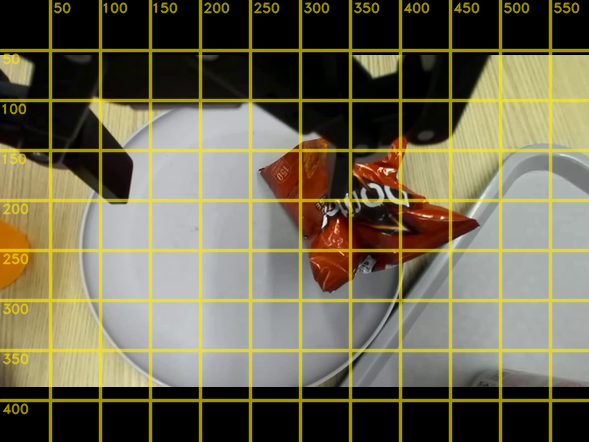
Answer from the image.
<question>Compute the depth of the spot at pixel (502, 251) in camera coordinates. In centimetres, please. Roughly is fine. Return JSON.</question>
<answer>{"answer_cm": 31}</answer>
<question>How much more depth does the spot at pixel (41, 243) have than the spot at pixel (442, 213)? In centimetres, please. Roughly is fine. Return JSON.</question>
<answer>{"answer_cm": 8}</answer>
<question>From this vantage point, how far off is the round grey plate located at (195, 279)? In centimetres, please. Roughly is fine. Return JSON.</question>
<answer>{"answer_cm": 30}</answer>
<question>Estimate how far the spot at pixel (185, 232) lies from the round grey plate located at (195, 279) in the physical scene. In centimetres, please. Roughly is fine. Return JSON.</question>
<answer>{"answer_cm": 4}</answer>
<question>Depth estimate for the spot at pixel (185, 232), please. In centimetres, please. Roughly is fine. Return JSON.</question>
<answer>{"answer_cm": 31}</answer>
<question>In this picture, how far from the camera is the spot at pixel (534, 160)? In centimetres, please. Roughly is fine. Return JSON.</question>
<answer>{"answer_cm": 33}</answer>
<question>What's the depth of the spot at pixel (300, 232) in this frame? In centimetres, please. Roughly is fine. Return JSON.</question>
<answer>{"answer_cm": 31}</answer>
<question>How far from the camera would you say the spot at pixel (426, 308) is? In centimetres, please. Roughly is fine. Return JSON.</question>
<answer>{"answer_cm": 30}</answer>
